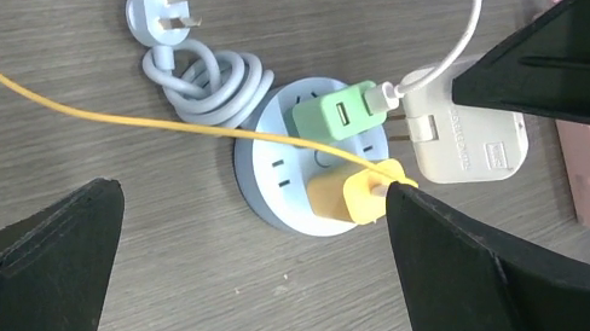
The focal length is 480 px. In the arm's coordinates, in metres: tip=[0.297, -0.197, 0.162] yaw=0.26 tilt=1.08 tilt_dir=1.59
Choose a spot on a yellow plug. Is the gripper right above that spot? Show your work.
Yellow plug: pixel (348, 192)
Where the gripper would land: (156, 199)
Error right in the picture ≈ 0.088 m
Error up in the picture ≈ 0.003 m
Picture right, in the arm's axes = (cos(yaw), sin(yaw)) = (cos(0.26), sin(0.26)) = (0.966, 0.257)
Picture up, in the arm's axes = (-sin(yaw), cos(yaw)) = (-0.257, 0.966)
Move = error right × picture right + error up × picture up = 0.088 × (0.966, 0.257) + 0.003 × (-0.257, 0.966) = (0.084, 0.026) m
Target = tip + move = (0.297, -0.197) + (0.084, 0.026) = (0.381, -0.171) m
Distance to move = √(0.084² + 0.026²) = 0.088 m
Lined up (within 0.02 m)? 0.088 ≥ 0.02, so no
